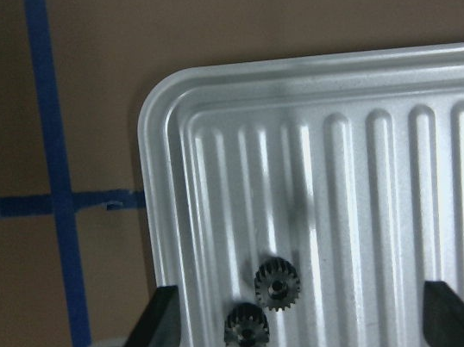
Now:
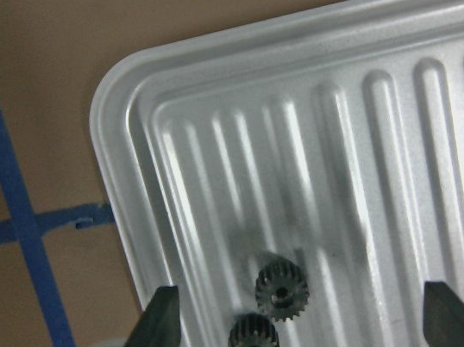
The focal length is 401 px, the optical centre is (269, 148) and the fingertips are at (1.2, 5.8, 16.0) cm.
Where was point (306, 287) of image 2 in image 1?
[298, 283]
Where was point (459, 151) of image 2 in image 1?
[439, 184]
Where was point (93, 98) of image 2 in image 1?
[144, 101]
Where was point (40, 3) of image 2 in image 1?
[110, 18]
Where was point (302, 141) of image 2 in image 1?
[310, 159]
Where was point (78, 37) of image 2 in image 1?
[137, 49]
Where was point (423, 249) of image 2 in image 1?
[400, 263]
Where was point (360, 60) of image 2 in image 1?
[366, 99]
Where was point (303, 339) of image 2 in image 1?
[288, 330]
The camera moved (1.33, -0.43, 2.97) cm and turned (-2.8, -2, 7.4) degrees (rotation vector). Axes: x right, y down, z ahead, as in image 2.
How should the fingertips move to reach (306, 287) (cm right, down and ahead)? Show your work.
Same point in image 1: (298, 283)
Lens distortion: small
Corrected for the turn = (298, 283) rotated by (2.8, 2, -7.4) degrees = (327, 256)
Parallax in y = 256 − 287 = -31 px
Pixels from centre = 256 − 148 = 108 px
Depth = (focal length × move down − pixels from centre × move ahead) ÷ parallax = (401 × (-0.43) − 108 × 2.97) ÷ (-31) = (-172.43 − 320.76) ÷ (-31) = -493.19 ÷ (-31) = 15.9 cm
Right of the camera = (x − centre x) × depth ÷ focal length = (306 − 269) × 15.9 ÷ 401 = 1.5 cm
Down from the camera = (y − centre y) × depth ÷ focal length = (287 − 148) × 15.9 ÷ 401 = 5.5 cm
Offset = (right, down, depth) − fingertips = (1.5, 5.5, 15.9) − (1.2, 5.8, 16.0) = (0.3, -0.3, -0.1) cm
Between the fingers? yes
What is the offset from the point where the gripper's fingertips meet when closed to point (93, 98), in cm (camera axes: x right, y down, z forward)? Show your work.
Same point in image 1: (144, 101)
Lens distortion: small
Corrected for the turn = (144, 101) rotated by (2.8, 2, -7.4) degrees = (152, 97)
Parallax in x = 152 − 93 = 59 px
Pixels from centre = 152 − 269 = -117 px
Depth = (focal length × move right − pixels from centre × move ahead) ÷ parallax = (401 × 1.33 − (-117) × 2.97) ÷ 59 = (533.33 − (-347.49)) ÷ 59 = 880.82 ÷ 59 = 14.9 cm
Right of the camera = (x − centre x) × depth ÷ focal length = (93 − 269) × 14.9 ÷ 401 = -6.5 cm
Down from the camera = (y − centre y) × depth ÷ focal length = (98 − 148) × 14.9 ÷ 401 = -1.9 cm
Offset = (right, down, depth) − fingertips = (-6.5, -1.9, 14.9) − (1.2, 5.8, 16.0) = (-7.7, -7.7, -1.1) cm
Between the fingers? no
